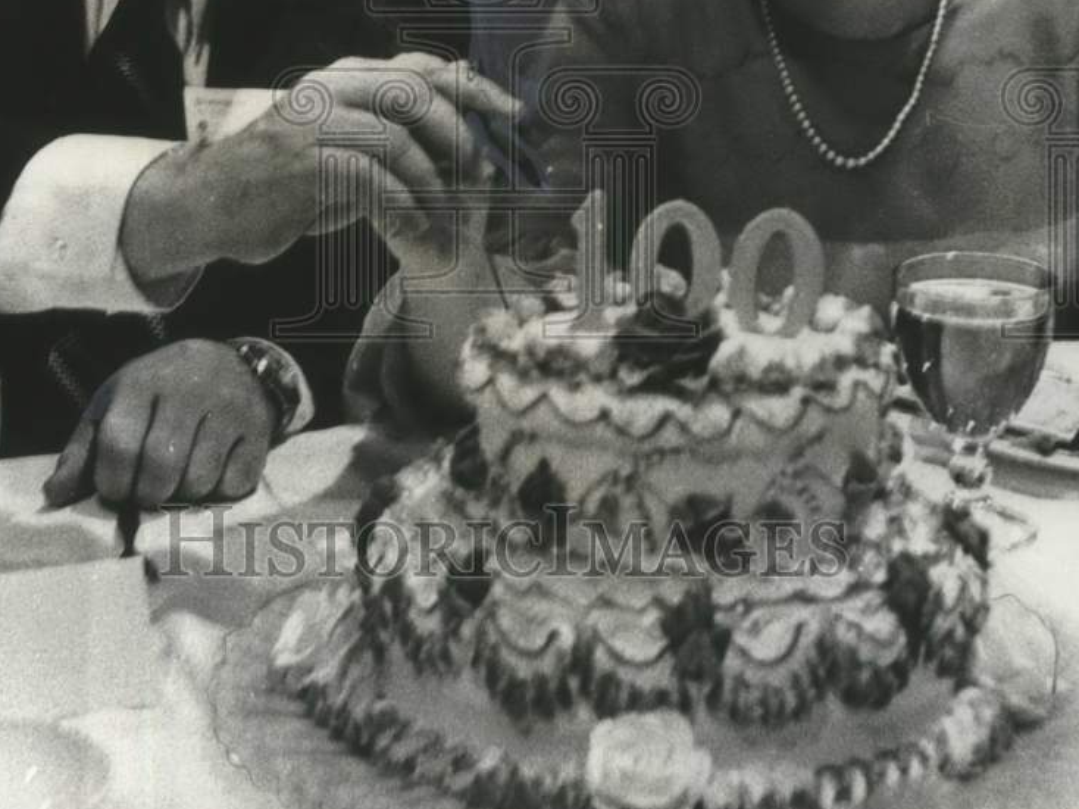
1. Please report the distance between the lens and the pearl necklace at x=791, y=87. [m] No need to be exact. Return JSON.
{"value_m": 1.34}
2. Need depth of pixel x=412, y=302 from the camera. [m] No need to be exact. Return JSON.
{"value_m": 1.34}
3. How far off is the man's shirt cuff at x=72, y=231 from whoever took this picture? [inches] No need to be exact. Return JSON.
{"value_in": 52}
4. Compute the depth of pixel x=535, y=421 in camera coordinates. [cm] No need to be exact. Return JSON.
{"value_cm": 121}
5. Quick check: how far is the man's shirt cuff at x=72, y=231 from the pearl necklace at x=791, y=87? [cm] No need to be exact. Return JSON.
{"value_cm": 40}
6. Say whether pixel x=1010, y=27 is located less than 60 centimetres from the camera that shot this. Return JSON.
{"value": false}
